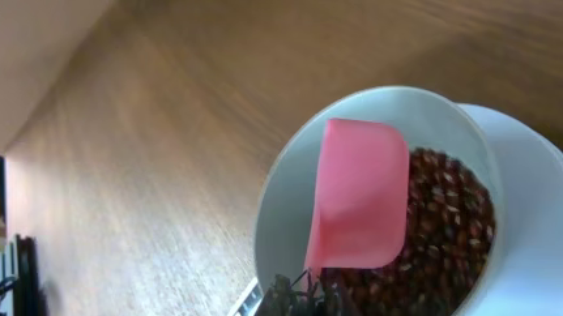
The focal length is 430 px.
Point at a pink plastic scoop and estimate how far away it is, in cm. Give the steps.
Pixel: (359, 220)
Endpoints: (352, 266), (371, 122)
Span in pixels = √((371 − 352)² + (266 − 122)²) = 145 px
Real span ≈ 4.0 cm
Distance from the camera = focal length × real span / span in pixels = 430 × 4.0 / 145 = 11.9 cm
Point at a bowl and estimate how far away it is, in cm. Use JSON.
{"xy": [438, 127], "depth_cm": 19.6}
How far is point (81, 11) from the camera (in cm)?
79.6
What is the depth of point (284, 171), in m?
0.223
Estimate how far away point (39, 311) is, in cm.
48.9
